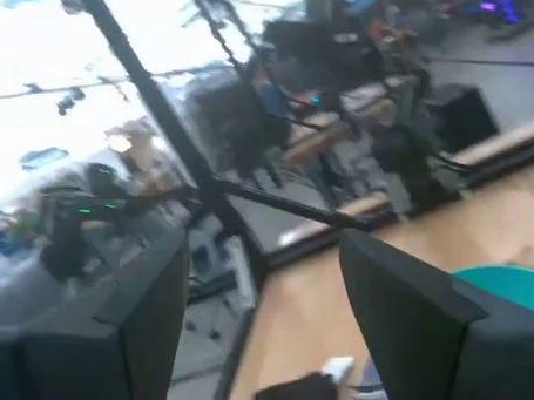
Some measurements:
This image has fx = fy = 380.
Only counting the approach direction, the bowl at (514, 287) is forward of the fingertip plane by 18.0 centimeters.
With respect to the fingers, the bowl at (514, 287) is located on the right.
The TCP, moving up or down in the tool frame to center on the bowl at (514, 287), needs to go 13.8 centimeters down.
